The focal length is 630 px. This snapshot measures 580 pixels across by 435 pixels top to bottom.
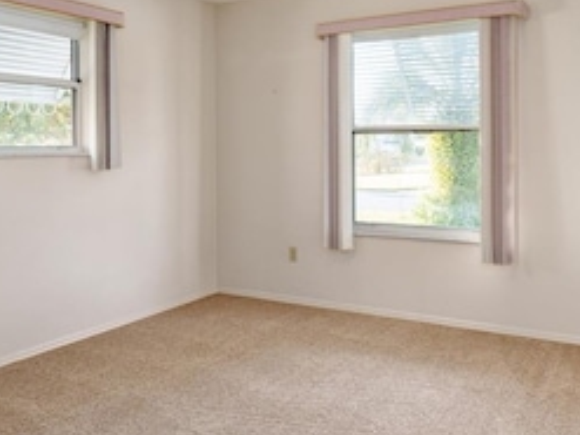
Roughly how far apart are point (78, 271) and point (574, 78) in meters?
3.35

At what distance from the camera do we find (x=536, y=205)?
155 inches

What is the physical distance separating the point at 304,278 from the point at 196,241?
925mm

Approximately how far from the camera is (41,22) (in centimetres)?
380

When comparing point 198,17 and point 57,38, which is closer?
point 57,38

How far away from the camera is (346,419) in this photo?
2945 mm

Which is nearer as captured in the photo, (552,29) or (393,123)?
(552,29)

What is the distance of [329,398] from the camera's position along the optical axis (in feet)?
10.4

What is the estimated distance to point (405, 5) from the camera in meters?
4.24

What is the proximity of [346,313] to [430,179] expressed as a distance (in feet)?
3.77

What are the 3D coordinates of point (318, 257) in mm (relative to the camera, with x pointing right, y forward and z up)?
(229, 4851, -277)

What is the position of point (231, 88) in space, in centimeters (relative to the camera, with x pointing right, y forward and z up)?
(-47, 508, 108)

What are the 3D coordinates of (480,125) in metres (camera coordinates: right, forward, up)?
(1.24, 3.98, 0.61)

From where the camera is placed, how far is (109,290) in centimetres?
438

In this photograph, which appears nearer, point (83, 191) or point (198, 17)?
point (83, 191)

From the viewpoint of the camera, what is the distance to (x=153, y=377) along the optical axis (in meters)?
3.50

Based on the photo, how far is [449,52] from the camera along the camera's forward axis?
4180mm

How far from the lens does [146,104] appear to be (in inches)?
179

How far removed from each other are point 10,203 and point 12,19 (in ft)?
3.51

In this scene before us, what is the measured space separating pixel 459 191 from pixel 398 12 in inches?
51.5

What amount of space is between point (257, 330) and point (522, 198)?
193 centimetres
